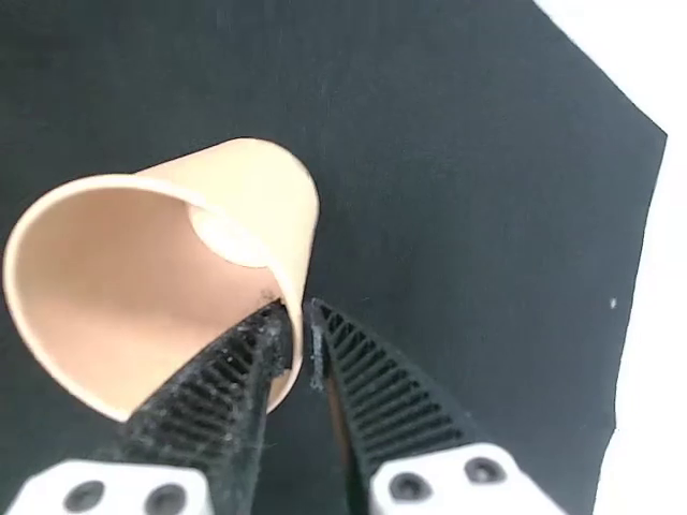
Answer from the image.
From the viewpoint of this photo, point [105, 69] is 21.5 cm away.
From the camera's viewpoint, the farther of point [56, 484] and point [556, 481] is point [556, 481].
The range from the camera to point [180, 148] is 23.2 cm.
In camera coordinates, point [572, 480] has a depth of 37.1 cm.
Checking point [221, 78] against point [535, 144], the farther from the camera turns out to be point [535, 144].
